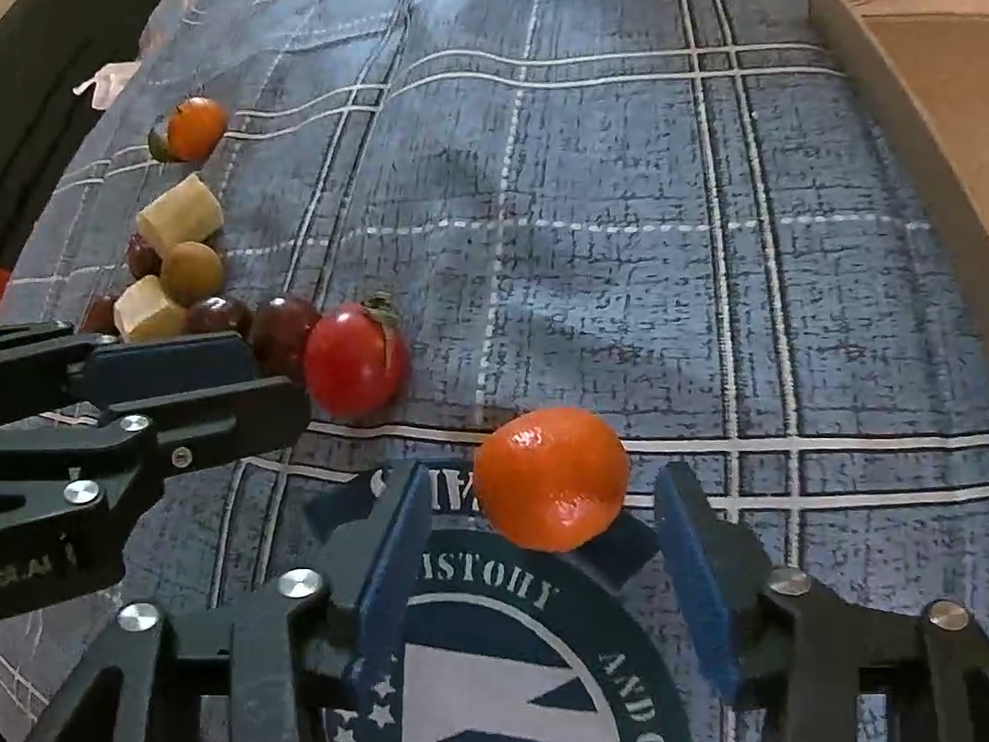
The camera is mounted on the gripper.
If a cloth were dragged sideways across the view toward the left, which would be the final one it met, the red tomato located at <358, 352> or the orange fruit located at <553, 468>?
(a) the orange fruit
(b) the red tomato
b
Which edge should a side-to-side scan start from, right or left, if the red tomato located at <358, 352> is meant to come ahead of the orange fruit located at <553, 468>?
(a) right
(b) left
b
